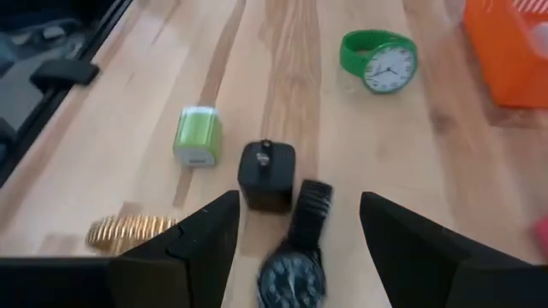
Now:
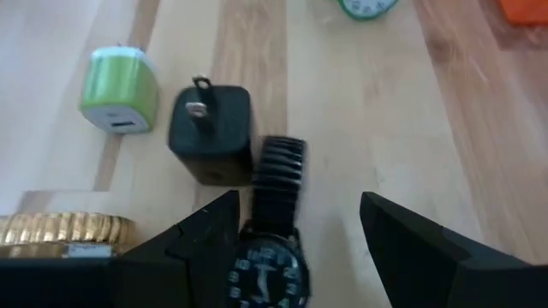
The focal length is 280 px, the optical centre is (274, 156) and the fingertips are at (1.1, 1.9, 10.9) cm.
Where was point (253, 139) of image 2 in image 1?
[294, 182]
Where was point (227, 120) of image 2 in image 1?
[278, 167]
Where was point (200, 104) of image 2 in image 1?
[266, 158]
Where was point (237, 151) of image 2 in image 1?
[283, 189]
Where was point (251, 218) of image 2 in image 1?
[287, 237]
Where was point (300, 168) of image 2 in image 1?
[327, 205]
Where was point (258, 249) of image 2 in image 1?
[290, 258]
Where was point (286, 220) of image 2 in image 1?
[313, 240]
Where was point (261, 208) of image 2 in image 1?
[296, 230]
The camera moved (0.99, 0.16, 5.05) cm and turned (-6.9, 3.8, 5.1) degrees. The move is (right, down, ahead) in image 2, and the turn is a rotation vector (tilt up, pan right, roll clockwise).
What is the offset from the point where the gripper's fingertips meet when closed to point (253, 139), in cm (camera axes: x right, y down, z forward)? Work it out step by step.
Match in image 1: (294, 182)
Lens distortion: small
Without the rotation = (294, 182) rotated by (6.9, -3.8, -5.1) degrees = (276, 147)
Disparity in x = 276 - 253 = 23 px
Pixels from centre = 276 - 274 = 2 px
Depth = (focal length × move right - pixels from centre × move ahead) / disparity = (280 × 0.99 - 2 × 5.05) / 23 = (277.2 - 10.1) / 23 = 267.1 / 23 = 11.6 cm
Right of the camera = (x - centre x) × depth / focal length = (253 - 274) × 11.6 / 280 = -0.9 cm
Down from the camera = (y - centre y) × depth / focal length = (139 - 156) × 11.6 / 280 = -0.7 cm
Offset = (right, down, depth) - fingertips = (-0.9, -0.7, 11.6) - (1.1, 1.9, 10.9) = (-2.0, -2.6, 0.7) cm
Would the fingertips close on that exact spot? no
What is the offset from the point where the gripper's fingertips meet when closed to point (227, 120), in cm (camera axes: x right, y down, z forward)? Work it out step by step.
Match in image 1: (278, 167)
Lens distortion: small
Without the rotation = (278, 167) rotated by (6.9, -3.8, -5.1) degrees = (259, 134)
Disparity in x = 259 - 227 = 32 px
Pixels from centre = 259 - 274 = -15 px
Depth = (focal length × move right - pixels from centre × move ahead) / disparity = (280 × 0.99 - (-15) × 5.05) / 32 = (277.2 - (-75.75)) / 32 = 352.95 / 32 = 11.0 cm
Right of the camera = (x - centre x) × depth / focal length = (227 - 274) × 11.0 / 280 = -1.8 cm
Down from the camera = (y - centre y) × depth / focal length = (120 - 156) × 11.0 / 280 = -1.4 cm
Offset = (right, down, depth) - fingertips = (-1.8, -1.4, 11.0) - (1.1, 1.9, 10.9) = (-2.9, -3.3, 0.1) cm
Would the fingertips close on that exact spot? no
